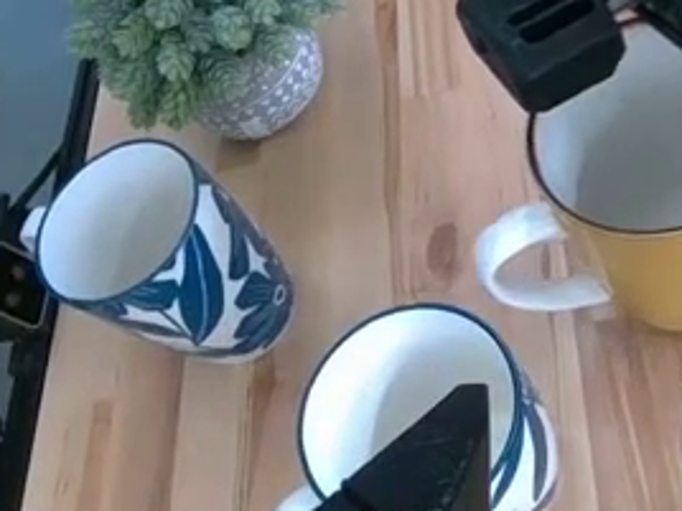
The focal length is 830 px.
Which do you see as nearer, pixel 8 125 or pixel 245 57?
pixel 245 57

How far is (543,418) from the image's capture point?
31.1 cm

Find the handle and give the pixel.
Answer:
(525,263)

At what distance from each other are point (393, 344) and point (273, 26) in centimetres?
21.7

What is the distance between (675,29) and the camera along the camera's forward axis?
239 millimetres

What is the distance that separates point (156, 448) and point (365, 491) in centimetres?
41.6

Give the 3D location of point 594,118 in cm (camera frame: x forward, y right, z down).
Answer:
(30.5, 9.7, -5.3)

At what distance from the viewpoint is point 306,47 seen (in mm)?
500

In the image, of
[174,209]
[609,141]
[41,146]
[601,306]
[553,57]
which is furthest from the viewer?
[41,146]

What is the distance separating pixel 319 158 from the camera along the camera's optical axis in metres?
0.52

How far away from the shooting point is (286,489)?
0.42m

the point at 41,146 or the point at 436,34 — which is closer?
the point at 436,34

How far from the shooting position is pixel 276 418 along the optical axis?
444mm

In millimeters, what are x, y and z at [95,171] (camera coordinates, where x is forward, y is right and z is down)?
(426, -113, -40)

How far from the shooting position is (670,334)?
0.37 meters

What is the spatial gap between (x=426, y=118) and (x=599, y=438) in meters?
0.22

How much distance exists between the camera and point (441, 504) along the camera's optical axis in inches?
2.73

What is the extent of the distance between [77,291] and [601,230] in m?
0.24

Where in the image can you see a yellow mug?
[680, 224]
